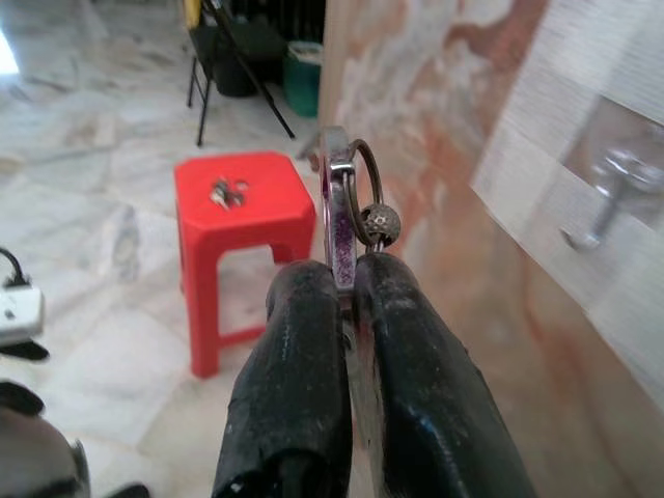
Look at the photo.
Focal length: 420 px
Q: What is the depth value of the spot at pixel (130,307), in centimeters?
A: 113.6
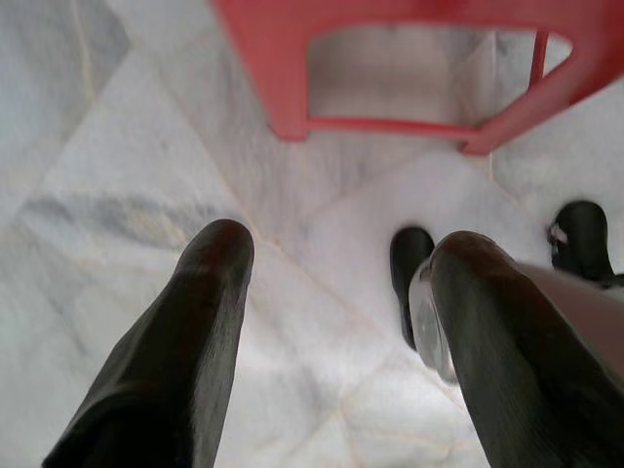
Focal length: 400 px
Q: What is the depth value of the spot at pixel (493,253), in centimeters?
A: 9.0
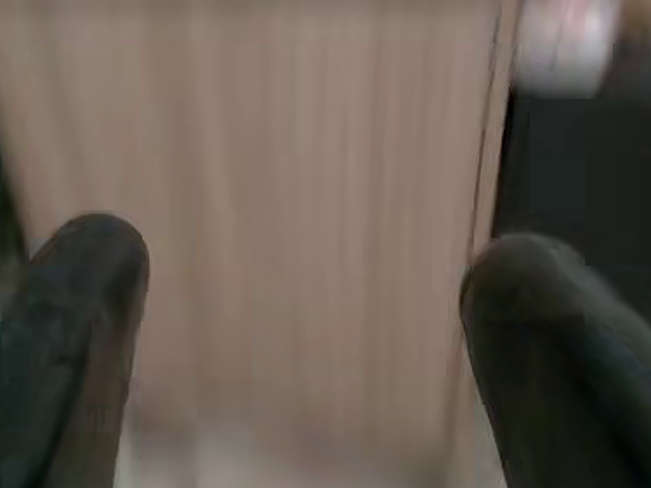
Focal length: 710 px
Q: What is the depth value of the spot at pixel (316,112), in centimeters?
A: 70.3
